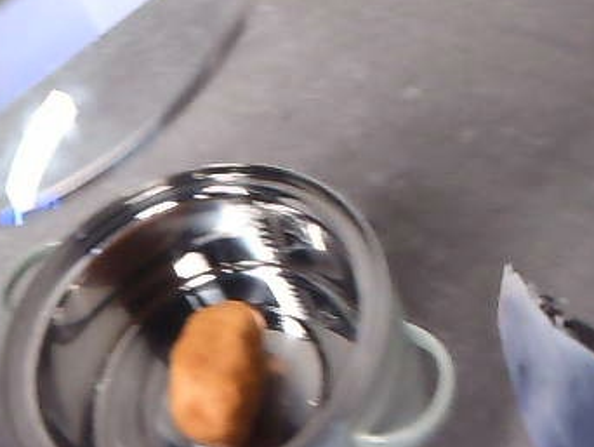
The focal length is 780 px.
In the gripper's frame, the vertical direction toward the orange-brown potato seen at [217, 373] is down.
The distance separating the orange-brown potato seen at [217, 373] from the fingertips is 0.340 m.
